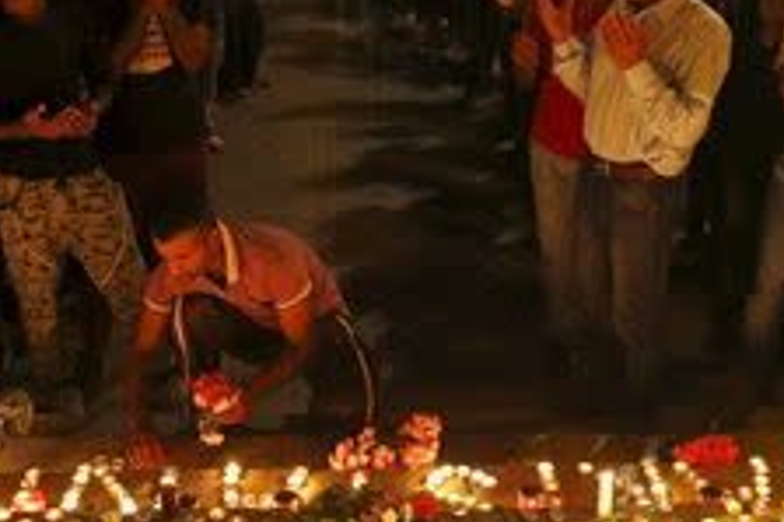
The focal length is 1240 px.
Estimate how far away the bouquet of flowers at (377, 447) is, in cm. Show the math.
Edge pixels: (333, 447), (442, 442)
Physical size ≈ 30.8 cm
Size in pixels = √((442 - 333)² + (447 - 442)²) = 109 px
Depth = focal length · physical size / size in pixels = 1240 · 30.8 / 109 = 350.4 cm
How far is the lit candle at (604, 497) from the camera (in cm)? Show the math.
Edge pixels: (606, 468), (606, 519)
Physical size ≈ 12.8 cm
Size in pixels = 519 - 468 = 51 px
Depth = focal length · physical size / size in pixels = 1240 · 12.8 / 51 = 311.2 cm
